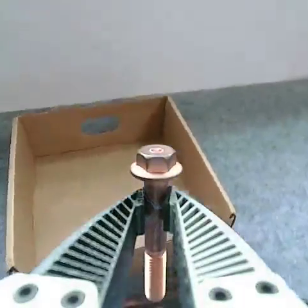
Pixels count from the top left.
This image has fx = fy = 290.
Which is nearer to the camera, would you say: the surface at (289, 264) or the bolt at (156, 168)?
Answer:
The bolt at (156, 168) is nearer.
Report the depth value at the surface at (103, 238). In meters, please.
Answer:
Around 0.10 meters.
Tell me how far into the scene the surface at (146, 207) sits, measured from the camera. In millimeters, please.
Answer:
120 millimeters or so.
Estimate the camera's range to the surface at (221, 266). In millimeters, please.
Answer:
It's roughly 84 millimeters from the lens.
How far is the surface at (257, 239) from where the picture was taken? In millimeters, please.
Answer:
303 millimeters from the camera.
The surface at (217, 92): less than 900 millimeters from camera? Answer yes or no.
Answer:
yes
